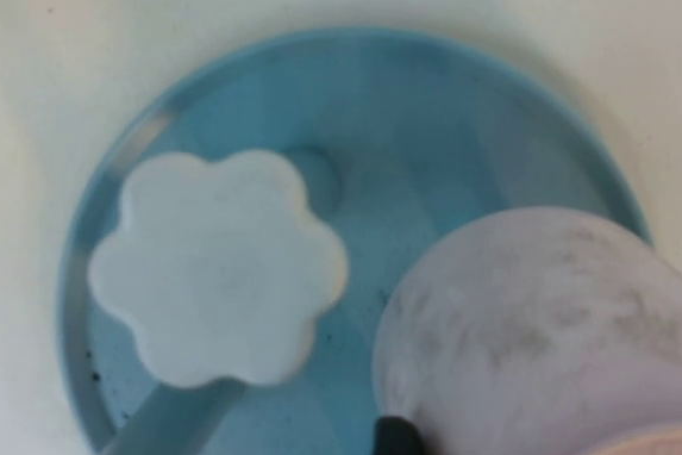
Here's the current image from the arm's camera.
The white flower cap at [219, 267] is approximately 0.034 m in width.
